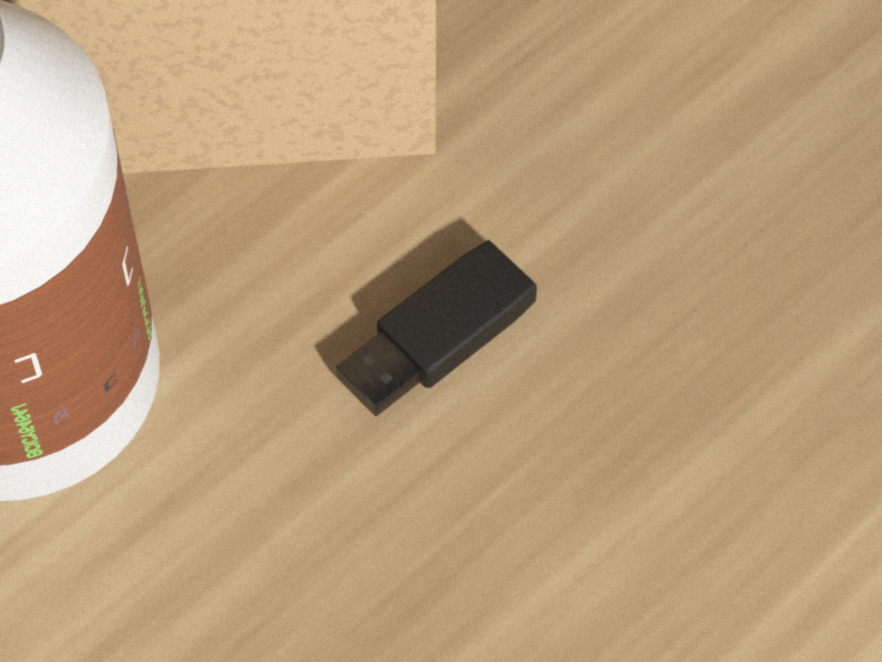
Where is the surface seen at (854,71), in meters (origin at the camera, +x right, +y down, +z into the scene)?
(0.088, -0.055, 0.483)

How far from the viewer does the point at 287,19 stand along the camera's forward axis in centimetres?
42.9

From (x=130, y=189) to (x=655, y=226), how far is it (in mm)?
108

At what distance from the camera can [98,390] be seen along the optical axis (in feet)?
1.36

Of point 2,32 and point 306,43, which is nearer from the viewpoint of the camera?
point 2,32

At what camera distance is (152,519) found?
0.43 m

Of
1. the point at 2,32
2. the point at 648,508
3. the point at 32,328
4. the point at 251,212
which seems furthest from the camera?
the point at 251,212

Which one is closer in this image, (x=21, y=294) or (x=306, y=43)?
(x=21, y=294)

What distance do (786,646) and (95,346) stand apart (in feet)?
0.45

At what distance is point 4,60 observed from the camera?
0.36 m

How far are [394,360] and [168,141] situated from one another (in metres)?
0.07

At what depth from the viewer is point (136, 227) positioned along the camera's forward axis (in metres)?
0.46

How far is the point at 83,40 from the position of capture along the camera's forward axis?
43.0 cm

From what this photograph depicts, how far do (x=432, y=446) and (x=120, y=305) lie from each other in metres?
0.07

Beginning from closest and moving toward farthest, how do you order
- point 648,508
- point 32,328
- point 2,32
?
point 2,32 → point 32,328 → point 648,508

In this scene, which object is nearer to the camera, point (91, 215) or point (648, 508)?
point (91, 215)

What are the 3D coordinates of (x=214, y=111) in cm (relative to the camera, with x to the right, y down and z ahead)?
(-4.5, -4.4, 45.3)

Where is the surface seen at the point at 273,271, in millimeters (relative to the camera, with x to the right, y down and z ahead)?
(-34, -12, 458)

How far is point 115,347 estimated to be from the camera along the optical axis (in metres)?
0.41

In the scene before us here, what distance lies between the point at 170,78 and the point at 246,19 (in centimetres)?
2.4

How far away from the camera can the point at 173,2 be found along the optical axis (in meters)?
0.42

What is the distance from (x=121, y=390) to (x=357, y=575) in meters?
0.06

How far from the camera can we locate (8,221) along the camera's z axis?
361mm
